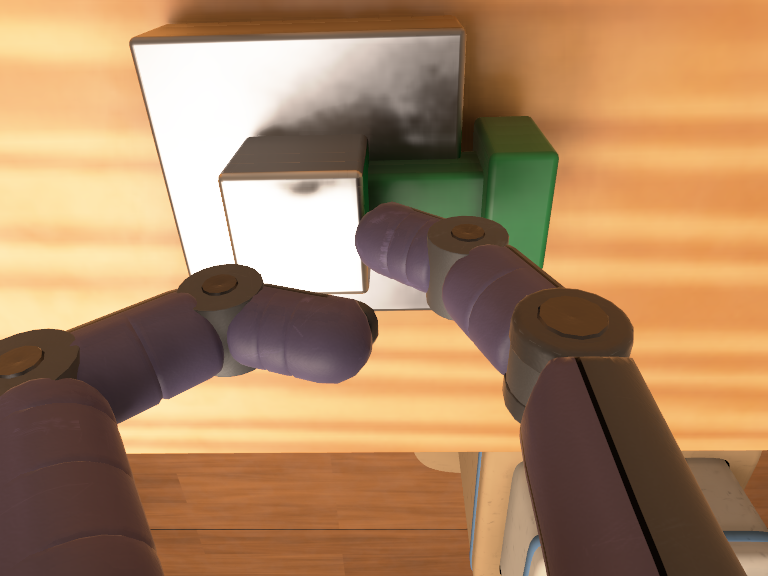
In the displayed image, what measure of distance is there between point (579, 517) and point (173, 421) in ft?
0.777

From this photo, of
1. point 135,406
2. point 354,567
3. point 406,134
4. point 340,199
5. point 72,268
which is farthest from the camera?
point 354,567

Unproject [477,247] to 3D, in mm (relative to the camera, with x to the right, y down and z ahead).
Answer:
(19, -8, 111)

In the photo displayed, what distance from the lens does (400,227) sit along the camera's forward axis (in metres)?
0.123

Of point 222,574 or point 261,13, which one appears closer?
point 261,13

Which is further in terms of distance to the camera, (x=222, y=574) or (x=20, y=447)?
(x=222, y=574)

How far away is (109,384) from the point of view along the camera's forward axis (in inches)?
3.51

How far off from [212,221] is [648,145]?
0.481ft

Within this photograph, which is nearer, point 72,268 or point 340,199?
point 340,199

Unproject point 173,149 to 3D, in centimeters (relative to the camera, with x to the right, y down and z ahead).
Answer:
(-6.2, -4.1, 16.1)

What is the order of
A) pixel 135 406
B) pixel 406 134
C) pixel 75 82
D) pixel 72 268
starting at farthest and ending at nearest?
pixel 72 268
pixel 75 82
pixel 406 134
pixel 135 406

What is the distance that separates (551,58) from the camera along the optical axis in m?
0.172

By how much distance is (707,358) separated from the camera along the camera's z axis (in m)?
0.235

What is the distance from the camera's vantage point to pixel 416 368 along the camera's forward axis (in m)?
0.241

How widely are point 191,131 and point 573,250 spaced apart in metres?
0.140

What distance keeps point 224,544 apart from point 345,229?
1709 millimetres

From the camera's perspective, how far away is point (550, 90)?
0.581ft

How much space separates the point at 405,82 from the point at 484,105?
0.134 ft

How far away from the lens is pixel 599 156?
18.8 centimetres

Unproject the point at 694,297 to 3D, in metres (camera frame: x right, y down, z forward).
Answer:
(0.123, 0.004, 0.219)

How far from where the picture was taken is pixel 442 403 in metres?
0.253

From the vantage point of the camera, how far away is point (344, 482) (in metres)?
1.441

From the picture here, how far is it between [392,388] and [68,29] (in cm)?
17.9
